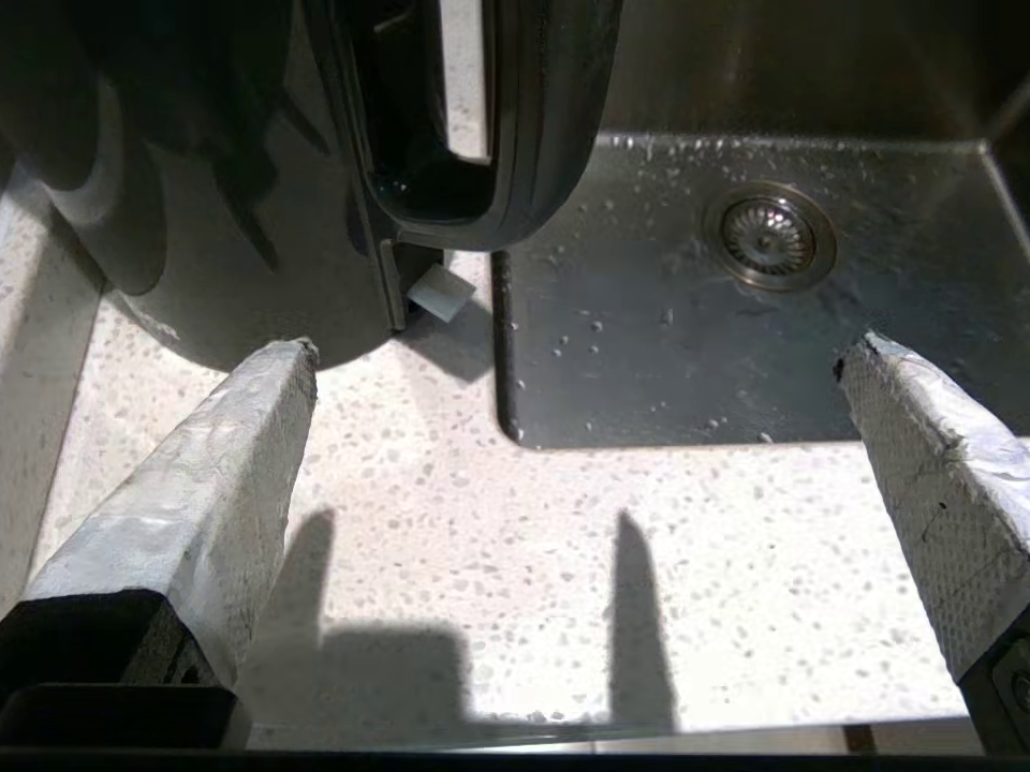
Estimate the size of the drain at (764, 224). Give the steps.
Physical size ≈ 10.6 cm
Endpoints: (739, 187), (807, 285)
Size in pixels = √((807 - 739)² + (285 - 187)²) = 119 px
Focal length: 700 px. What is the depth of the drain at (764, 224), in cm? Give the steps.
Depth = focal length · physical size / size in pixels = 700 · 10.6 / 119 = 62.4 cm
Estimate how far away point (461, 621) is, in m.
0.231
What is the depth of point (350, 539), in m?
0.241
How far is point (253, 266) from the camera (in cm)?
21.1
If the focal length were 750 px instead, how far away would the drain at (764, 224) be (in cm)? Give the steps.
Depth = focal length · physical size / size in pixels = 750 · 10.6 / 119 = 66.8 cm
